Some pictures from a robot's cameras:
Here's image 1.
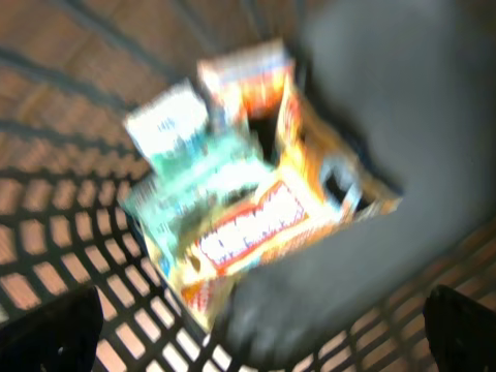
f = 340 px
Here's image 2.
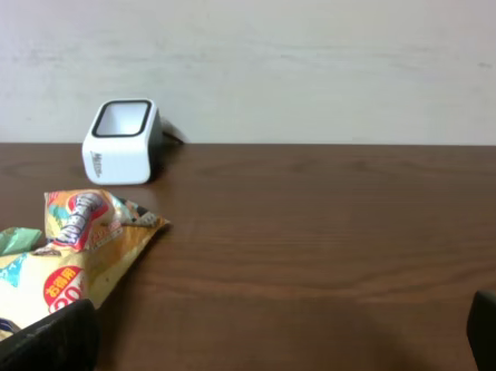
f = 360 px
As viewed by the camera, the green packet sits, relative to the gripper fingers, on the left.
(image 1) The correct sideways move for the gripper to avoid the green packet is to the right.
